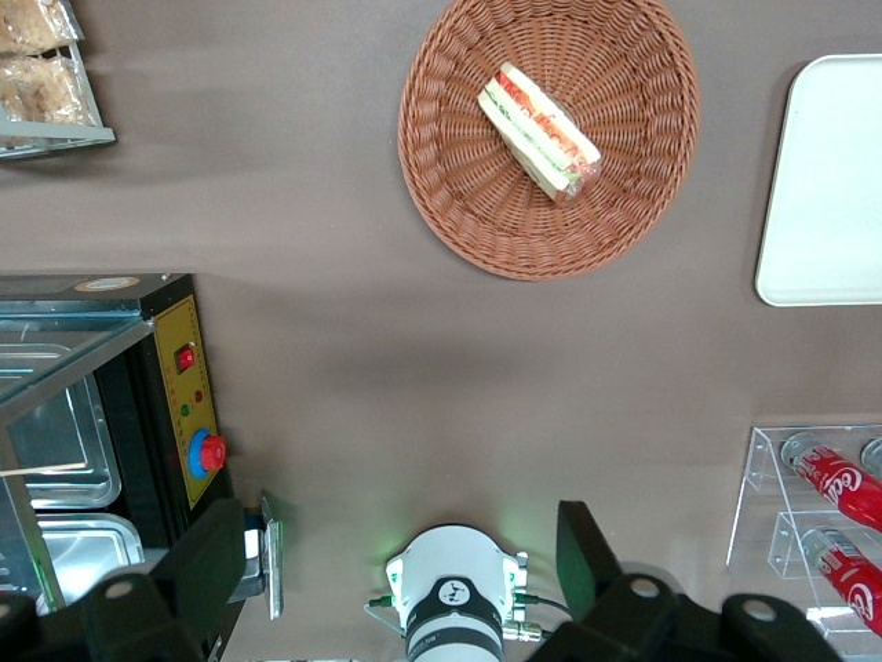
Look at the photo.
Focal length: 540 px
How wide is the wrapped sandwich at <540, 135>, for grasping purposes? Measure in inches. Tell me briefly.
2.3 inches, roughly.
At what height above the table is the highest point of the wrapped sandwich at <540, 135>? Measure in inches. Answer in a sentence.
Its top is 5.1 inches up.
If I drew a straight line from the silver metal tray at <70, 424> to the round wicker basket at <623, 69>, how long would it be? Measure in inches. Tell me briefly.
Around 26.9 inches.
